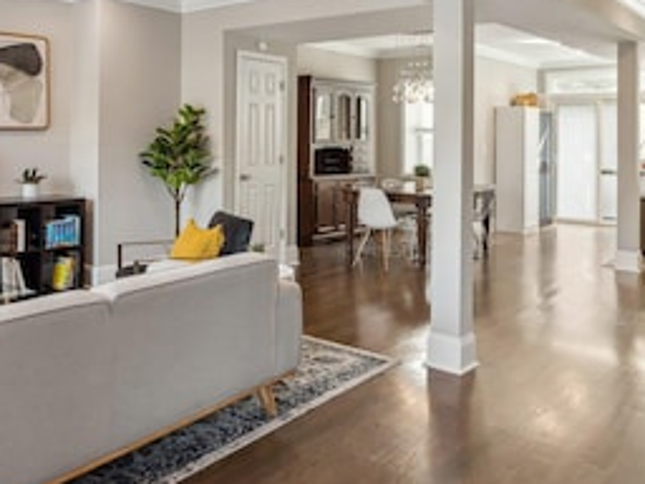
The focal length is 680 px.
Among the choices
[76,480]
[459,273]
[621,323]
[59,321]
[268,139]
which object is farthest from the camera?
[268,139]

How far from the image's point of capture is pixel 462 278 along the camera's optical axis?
3965mm

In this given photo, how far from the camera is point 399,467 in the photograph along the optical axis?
286cm

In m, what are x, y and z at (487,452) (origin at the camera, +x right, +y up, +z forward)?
(0.66, -0.85, 3.04)

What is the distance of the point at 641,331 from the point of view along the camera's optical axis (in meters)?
4.89

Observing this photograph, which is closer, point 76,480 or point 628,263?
point 76,480

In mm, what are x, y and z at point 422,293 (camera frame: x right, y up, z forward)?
(784, -386, 5799)

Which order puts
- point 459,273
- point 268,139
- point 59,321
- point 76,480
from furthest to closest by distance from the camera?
point 268,139 > point 459,273 > point 76,480 > point 59,321

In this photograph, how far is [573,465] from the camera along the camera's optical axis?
2956 millimetres

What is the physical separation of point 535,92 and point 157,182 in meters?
7.15

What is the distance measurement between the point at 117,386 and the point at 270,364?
2.99ft

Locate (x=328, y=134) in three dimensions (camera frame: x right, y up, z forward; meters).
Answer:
(0.04, 1.44, 8.76)

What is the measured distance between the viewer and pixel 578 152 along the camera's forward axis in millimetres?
10929

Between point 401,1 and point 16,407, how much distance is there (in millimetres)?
4032

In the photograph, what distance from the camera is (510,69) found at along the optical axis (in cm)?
1043

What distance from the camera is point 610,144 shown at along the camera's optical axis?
35.1 feet

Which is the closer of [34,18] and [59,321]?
[59,321]

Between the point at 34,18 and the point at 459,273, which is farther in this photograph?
the point at 34,18

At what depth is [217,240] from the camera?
12.9ft

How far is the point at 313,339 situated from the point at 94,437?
217cm

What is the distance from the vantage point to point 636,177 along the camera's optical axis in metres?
7.17

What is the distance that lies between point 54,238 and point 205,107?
1.83 meters

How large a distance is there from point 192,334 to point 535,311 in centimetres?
338
